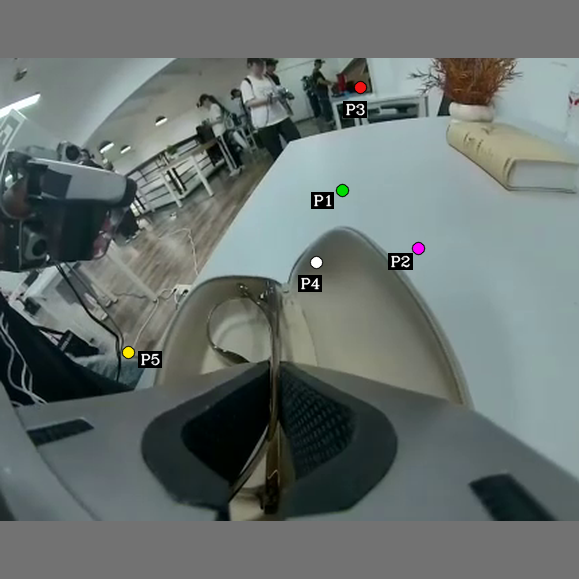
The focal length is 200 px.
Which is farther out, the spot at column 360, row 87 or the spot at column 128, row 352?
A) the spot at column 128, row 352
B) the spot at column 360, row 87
B

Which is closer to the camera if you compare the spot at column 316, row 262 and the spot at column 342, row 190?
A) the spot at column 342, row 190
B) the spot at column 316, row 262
B

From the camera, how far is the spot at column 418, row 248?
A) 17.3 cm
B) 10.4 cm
A

